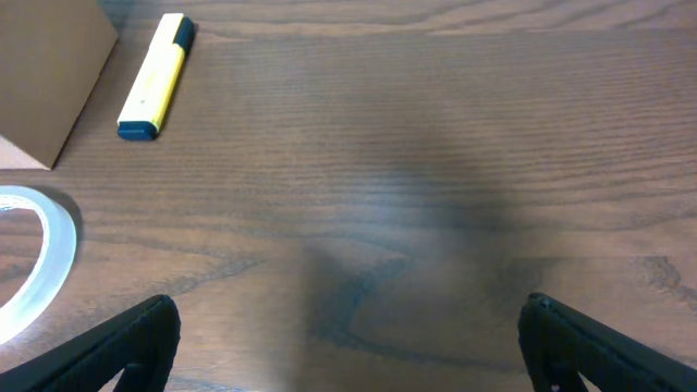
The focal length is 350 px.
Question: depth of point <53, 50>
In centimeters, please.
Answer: 21.7 centimeters.

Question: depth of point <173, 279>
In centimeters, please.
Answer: 18.8 centimeters.

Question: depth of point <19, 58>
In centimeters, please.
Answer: 19.8 centimeters.

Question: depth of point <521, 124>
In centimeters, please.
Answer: 22.6 centimeters.

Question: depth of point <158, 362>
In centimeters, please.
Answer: 8.6 centimeters.

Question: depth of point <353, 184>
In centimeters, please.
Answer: 21.1 centimeters.

